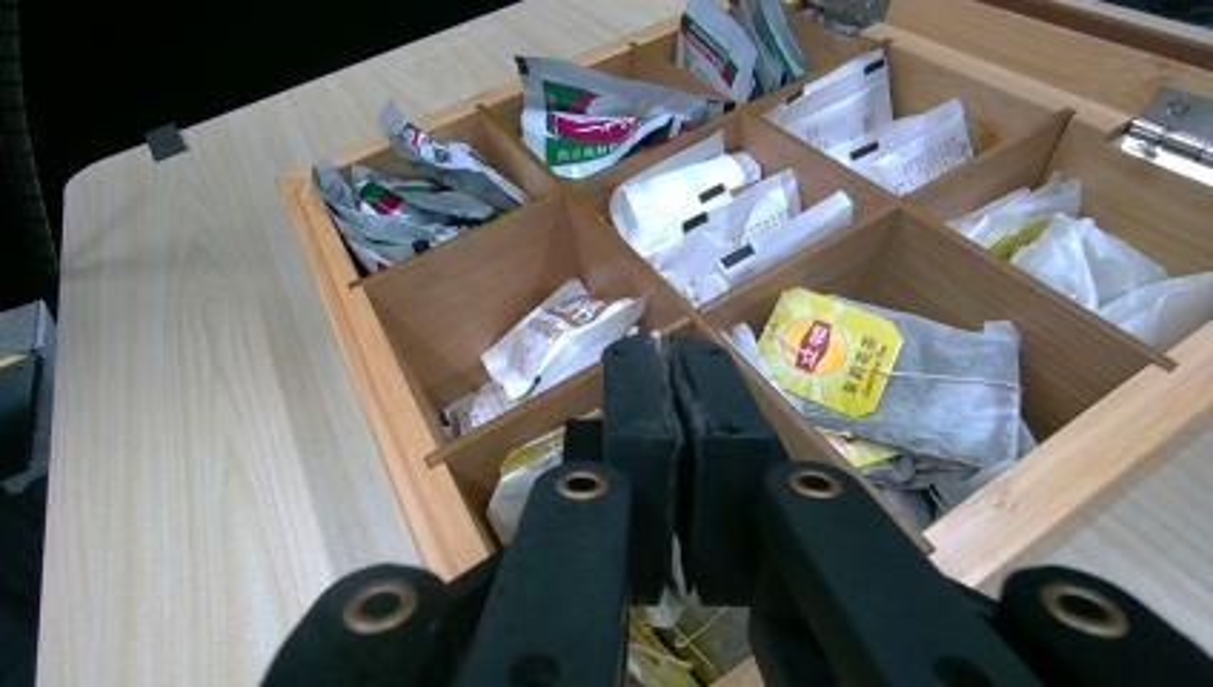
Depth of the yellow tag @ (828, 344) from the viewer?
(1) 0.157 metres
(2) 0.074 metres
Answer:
(1)
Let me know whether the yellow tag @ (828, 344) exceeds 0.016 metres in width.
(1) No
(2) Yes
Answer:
(2)
